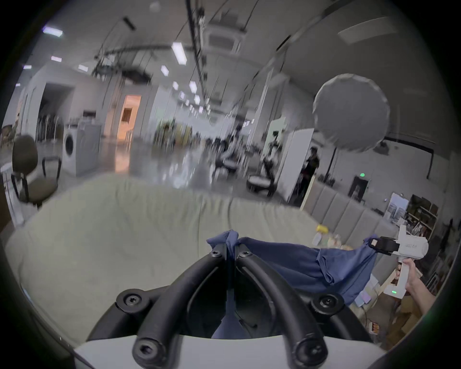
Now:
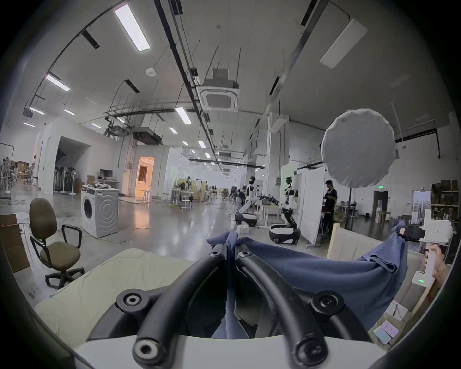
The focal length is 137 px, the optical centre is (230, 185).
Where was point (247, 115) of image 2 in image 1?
[247, 66]
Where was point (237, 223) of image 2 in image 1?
[216, 168]
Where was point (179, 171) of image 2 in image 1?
[165, 114]
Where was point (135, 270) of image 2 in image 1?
[109, 187]
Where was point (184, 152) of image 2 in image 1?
[173, 94]
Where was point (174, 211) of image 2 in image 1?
[155, 154]
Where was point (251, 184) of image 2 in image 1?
[237, 131]
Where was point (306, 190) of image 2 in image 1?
[289, 149]
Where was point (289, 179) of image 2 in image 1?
[276, 132]
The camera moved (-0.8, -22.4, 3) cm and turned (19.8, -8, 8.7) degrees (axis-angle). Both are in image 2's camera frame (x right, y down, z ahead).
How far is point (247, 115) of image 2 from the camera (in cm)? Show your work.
In image 1: (247, 66)
Lens distortion: too large to triangulate
Estimated depth ≈ 659.6 cm
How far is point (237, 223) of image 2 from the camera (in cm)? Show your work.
In image 1: (216, 168)
Lens distortion: small
Corrected for the turn = (216, 168) rotated by (-19.8, 8, -8.7) degrees = (236, 217)
Disparity in y = 217 - 223 = -6 px, too small to triangulate
Estimated depth ≈ 401.1 cm
